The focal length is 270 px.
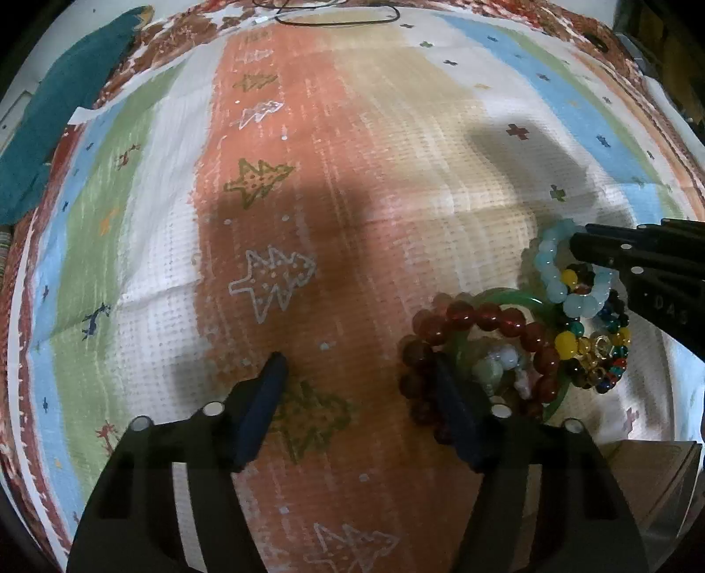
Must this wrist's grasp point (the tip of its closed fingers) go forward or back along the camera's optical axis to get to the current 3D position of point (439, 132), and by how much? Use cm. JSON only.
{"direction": "forward", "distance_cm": 2.1}

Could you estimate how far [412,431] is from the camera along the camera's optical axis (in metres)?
0.102

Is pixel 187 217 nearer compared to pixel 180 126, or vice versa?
pixel 187 217

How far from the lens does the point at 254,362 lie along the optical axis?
0.110 metres

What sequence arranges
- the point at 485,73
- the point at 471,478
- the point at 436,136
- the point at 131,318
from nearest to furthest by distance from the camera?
the point at 471,478
the point at 131,318
the point at 436,136
the point at 485,73

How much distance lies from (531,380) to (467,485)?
0.188ft

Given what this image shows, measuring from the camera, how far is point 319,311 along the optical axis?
118 mm

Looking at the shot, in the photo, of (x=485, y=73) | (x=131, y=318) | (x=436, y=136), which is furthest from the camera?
(x=485, y=73)

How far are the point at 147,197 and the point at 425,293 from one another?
194 mm

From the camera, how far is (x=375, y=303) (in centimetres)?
11.9

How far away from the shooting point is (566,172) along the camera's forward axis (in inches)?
5.62

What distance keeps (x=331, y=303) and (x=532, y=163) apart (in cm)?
16.6

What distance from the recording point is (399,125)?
153mm

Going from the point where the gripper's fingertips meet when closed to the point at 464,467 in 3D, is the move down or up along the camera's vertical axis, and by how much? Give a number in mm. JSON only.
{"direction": "down", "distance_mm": 45}

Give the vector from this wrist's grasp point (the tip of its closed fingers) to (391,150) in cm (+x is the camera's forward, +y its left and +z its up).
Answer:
(1.6, -2.0, 11.9)

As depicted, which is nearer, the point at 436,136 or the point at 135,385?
the point at 135,385

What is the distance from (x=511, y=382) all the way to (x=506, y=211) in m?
0.093

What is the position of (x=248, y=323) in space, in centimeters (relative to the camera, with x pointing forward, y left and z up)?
(11.5, 4.9, -1.5)

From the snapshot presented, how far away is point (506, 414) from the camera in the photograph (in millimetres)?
69

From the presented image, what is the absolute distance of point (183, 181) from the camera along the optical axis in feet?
0.470

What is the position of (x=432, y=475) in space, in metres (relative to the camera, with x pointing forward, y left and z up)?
(0.095, -0.033, -0.081)

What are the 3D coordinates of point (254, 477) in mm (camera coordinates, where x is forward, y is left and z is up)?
(93, 45, -83)

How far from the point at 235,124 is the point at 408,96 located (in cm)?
13.1

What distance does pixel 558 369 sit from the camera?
0.102 meters

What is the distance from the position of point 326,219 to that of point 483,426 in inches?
4.43

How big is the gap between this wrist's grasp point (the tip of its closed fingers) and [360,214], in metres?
0.073

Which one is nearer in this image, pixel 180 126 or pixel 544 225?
pixel 544 225
